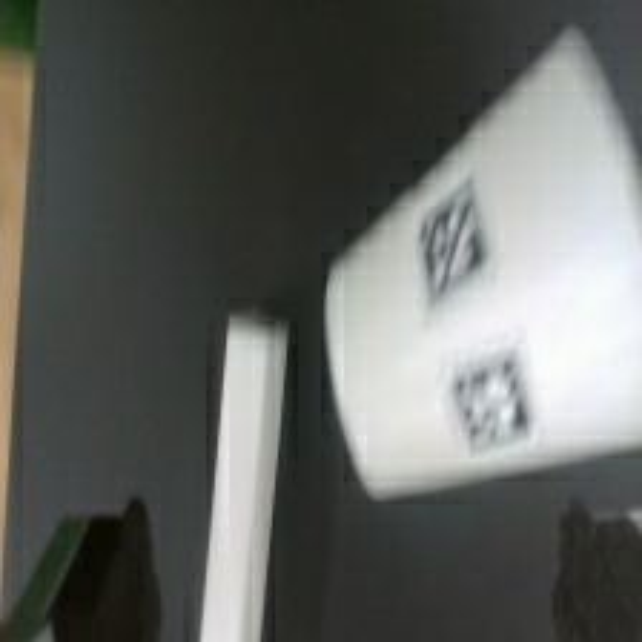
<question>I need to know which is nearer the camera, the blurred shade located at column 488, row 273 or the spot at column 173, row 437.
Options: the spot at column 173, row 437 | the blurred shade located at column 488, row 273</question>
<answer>the blurred shade located at column 488, row 273</answer>
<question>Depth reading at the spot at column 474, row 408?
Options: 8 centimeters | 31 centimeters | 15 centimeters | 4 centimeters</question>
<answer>15 centimeters</answer>
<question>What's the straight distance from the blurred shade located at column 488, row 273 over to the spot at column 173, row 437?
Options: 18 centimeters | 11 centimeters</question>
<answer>18 centimeters</answer>
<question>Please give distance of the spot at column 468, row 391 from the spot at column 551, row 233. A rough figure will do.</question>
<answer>4 centimeters.</answer>
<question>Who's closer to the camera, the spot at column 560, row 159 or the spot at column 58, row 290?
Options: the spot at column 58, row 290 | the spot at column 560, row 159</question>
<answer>the spot at column 560, row 159</answer>
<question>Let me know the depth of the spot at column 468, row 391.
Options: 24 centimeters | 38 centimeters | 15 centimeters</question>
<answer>15 centimeters</answer>
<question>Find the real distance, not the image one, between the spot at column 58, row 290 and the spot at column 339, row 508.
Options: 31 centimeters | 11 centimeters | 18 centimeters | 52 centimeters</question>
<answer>18 centimeters</answer>
